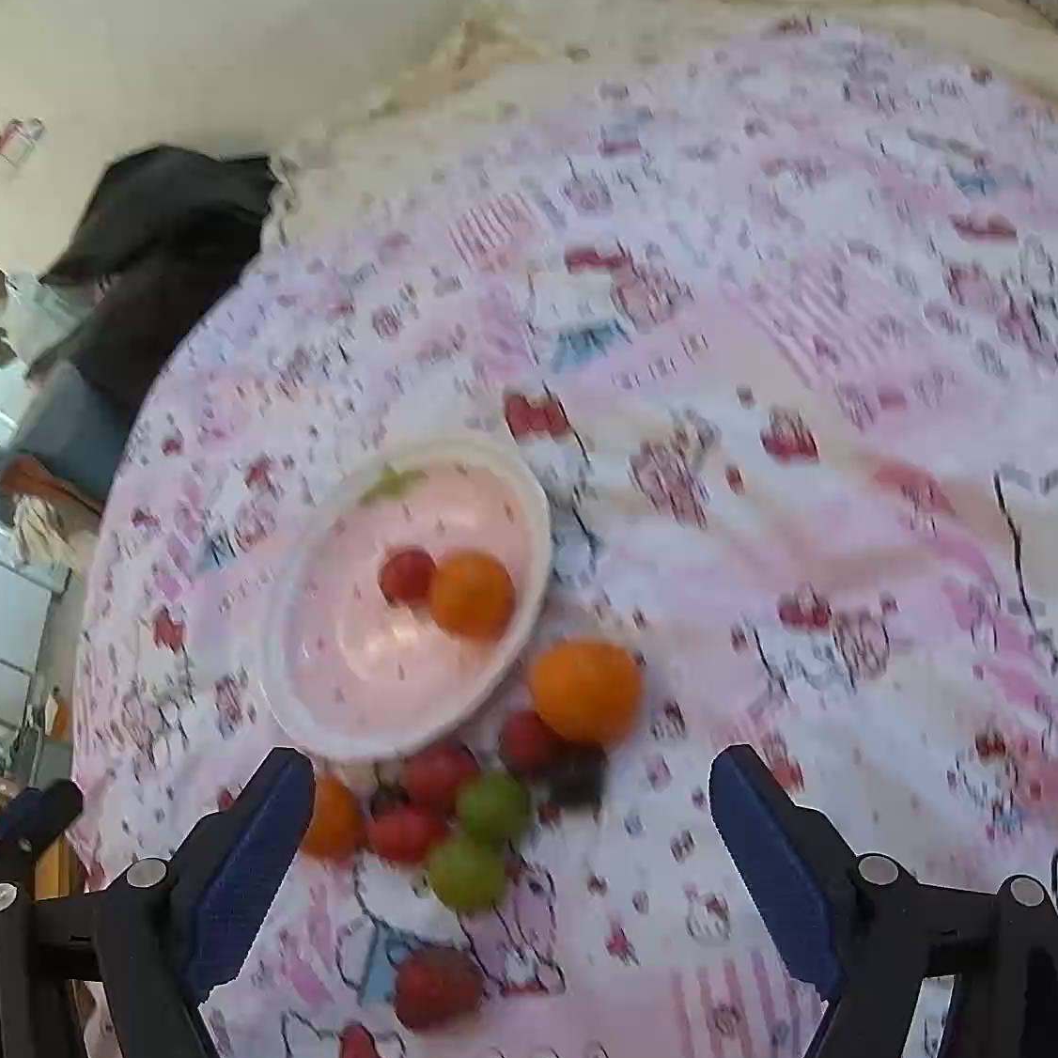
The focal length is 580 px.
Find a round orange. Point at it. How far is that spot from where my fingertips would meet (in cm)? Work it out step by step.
Where the fingertips would meet: pixel (515, 758), depth ≈ 12.9 cm
Round orange: pixel (583, 684), depth ≈ 21.7 cm
Forward = object depth - fingertip depth = 21.7 - 12.9 = 8.8 cm
Right of the fingertips ≈ 2.6 cm
Down from the fingertips ≈ -0.4 cm
Straight-line distance = √(forward² + right² + down²) = √(8.8² + 2.6² + (-0.4)²) = 9.2 cm
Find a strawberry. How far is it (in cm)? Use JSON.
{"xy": [438, 985], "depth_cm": 18.4}
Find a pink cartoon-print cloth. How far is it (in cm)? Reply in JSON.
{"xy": [892, 404], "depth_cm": 20.7}
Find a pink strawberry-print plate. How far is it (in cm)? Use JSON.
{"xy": [365, 679], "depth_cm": 32.0}
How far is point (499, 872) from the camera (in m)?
0.209
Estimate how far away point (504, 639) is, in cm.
27.5
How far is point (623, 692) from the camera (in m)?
0.217
